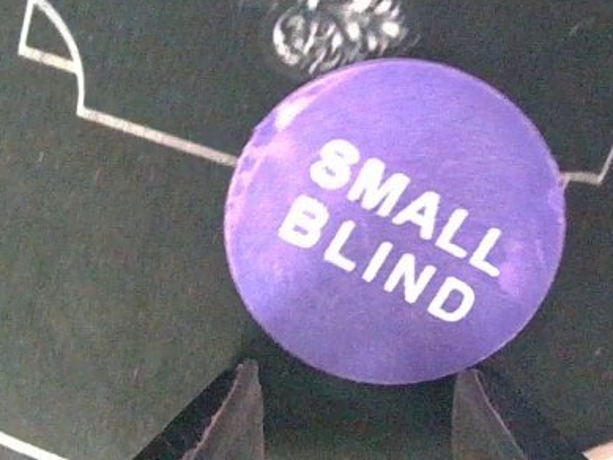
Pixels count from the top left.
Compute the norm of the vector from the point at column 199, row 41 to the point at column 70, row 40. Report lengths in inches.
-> 0.7 in
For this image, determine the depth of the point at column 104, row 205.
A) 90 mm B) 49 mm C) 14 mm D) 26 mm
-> A
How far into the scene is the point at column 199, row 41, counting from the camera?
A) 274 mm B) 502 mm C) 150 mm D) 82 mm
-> D
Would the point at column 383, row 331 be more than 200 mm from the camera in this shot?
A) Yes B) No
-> B
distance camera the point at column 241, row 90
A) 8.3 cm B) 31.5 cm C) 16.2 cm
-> A
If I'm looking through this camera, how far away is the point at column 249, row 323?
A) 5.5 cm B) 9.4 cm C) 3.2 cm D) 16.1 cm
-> B
